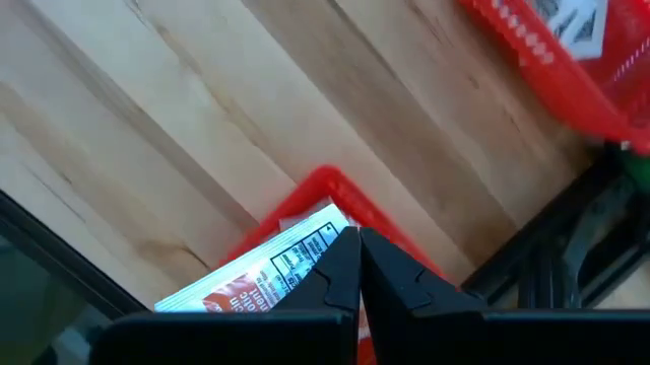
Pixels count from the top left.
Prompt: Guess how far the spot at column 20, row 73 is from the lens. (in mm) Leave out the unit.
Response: 192

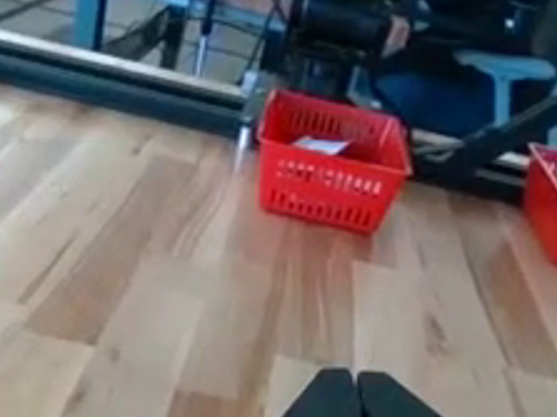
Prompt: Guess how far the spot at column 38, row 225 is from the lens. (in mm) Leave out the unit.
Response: 507

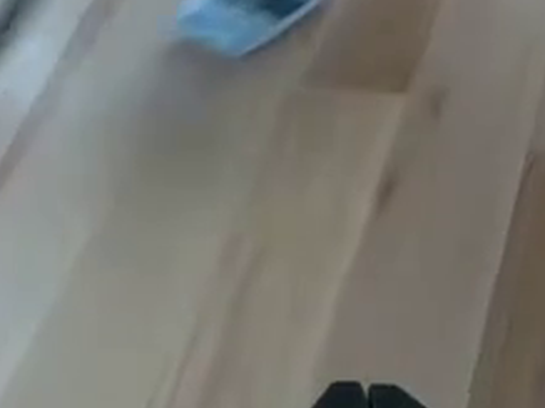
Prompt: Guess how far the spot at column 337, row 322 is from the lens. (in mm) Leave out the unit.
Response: 234

